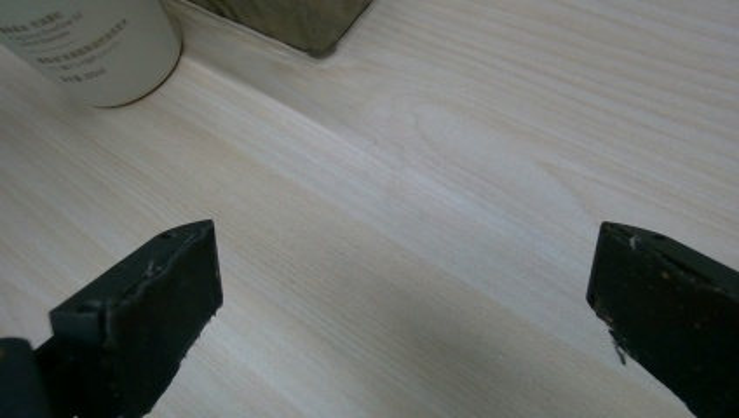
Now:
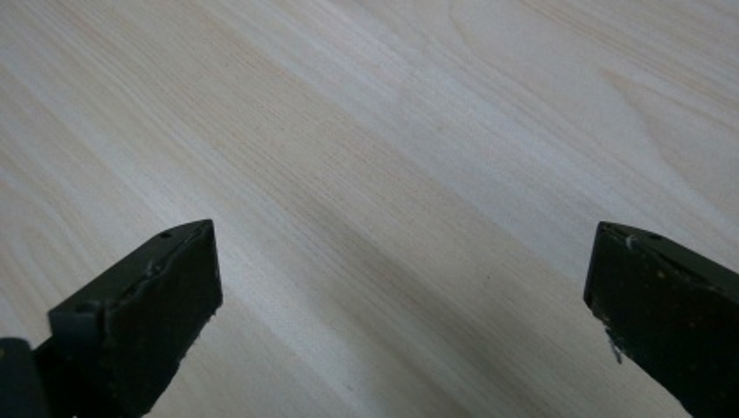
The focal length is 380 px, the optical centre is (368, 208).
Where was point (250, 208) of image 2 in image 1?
[269, 299]
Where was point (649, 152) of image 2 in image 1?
[585, 220]
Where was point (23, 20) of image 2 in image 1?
[59, 157]
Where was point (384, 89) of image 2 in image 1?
[373, 190]
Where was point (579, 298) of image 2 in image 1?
[555, 345]
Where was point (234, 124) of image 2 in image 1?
[250, 229]
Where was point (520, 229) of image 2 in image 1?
[498, 292]
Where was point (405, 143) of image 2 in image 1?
[395, 232]
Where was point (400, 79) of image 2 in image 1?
[384, 181]
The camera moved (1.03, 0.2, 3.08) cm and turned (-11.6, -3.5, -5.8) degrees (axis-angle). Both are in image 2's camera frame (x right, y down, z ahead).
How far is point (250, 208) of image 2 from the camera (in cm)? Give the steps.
Same point in image 1: (269, 299)
Lens distortion: small
Without the rotation = (269, 299) rotated by (11.6, 3.5, 5.8) degrees = (291, 211)
Disparity in x = 291 - 250 = 41 px
Pixels from centre = 291 - 368 = -77 px
Depth = (focal length × move right - pixels from centre × move ahead) / disparity = (380 × 1.03 - (-77) × 3.08) / 41 = (391.4 - (-237.16)) / 41 = 628.56 / 41 = 15.3 cm
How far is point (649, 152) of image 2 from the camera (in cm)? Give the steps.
Same point in image 1: (585, 220)
Lens distortion: small
Without the rotation = (585, 220) rotated by (11.6, 3.5, 5.8) degrees = (620, 166)
Disparity in x = 620 - 649 = -29 px
Pixels from centre = 620 - 368 = 252 px
Depth = (focal length × move right - pixels from centre × move ahead) / disparity = (380 × 1.03 - 252 × 3.08) / (-29) = (391.4 - 776.16) / (-29) = -384.76 / (-29) = 13.3 cm
